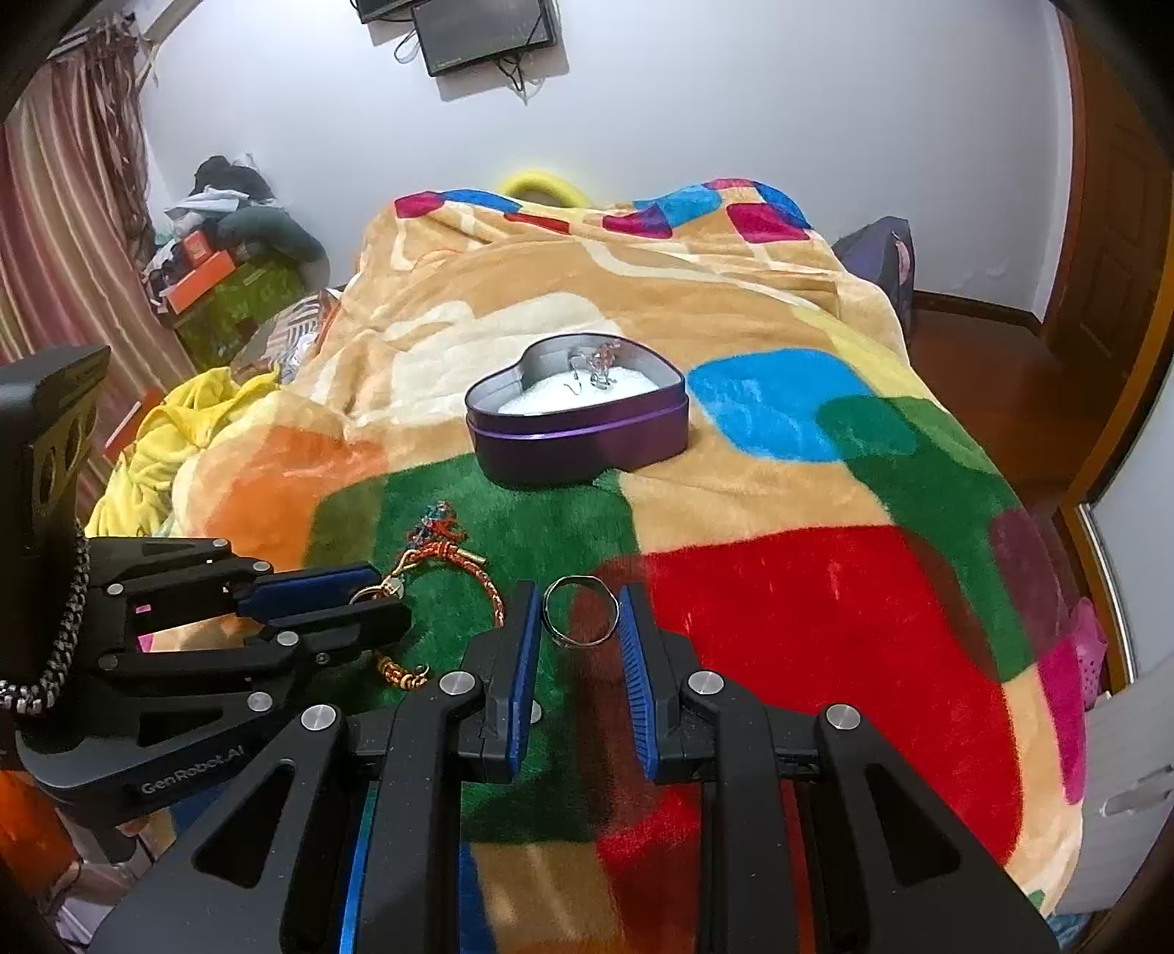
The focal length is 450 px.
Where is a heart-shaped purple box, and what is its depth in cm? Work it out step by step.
Position in the image: (552, 448)
Opposite edges: (470, 434), (683, 380)
Span in pixels = sqrt((683 - 470)^2 + (434 - 380)^2) = 220 px
Actual span: about 9.8 cm
Distance from the camera = focal length * actual span / span in pixels = 450 * 9.8 / 220 = 20.0 cm
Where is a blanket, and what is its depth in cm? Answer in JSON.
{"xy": [833, 544], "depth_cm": 14.4}
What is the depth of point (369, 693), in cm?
13.8
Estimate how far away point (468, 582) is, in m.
0.171
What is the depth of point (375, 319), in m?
0.399
